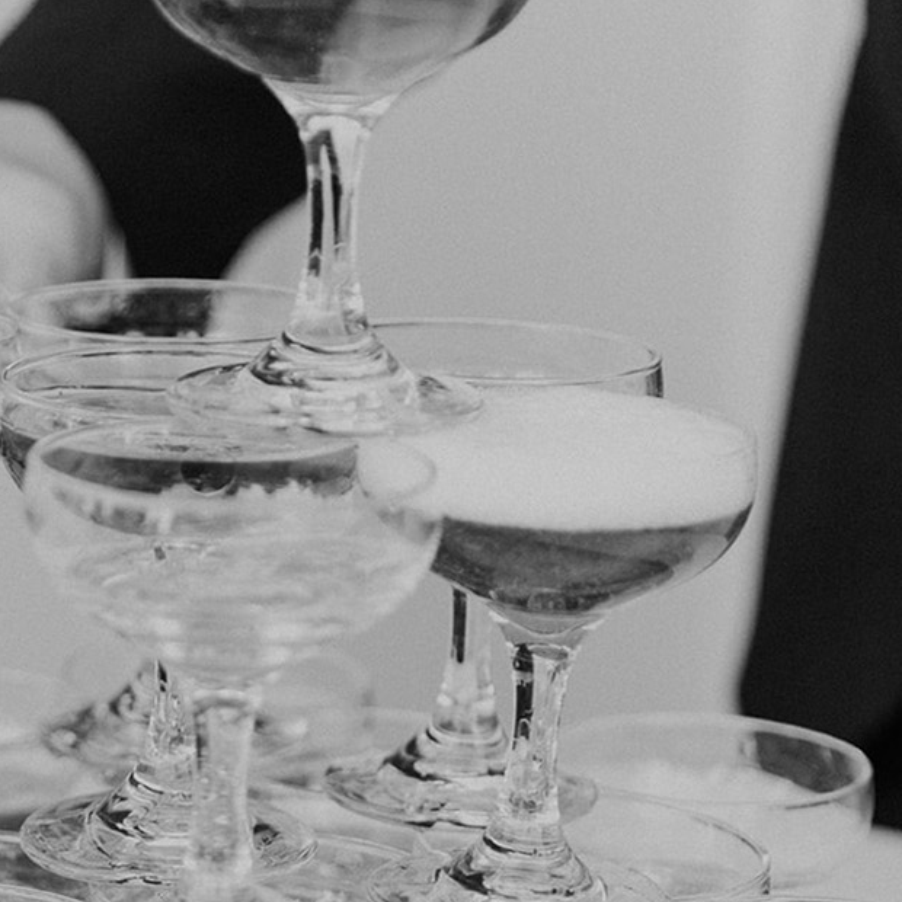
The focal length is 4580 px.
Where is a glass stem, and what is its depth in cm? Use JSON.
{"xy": [533, 783], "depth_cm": 106.9}
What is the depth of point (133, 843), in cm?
108.2
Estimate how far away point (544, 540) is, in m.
1.007
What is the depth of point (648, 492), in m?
1.003
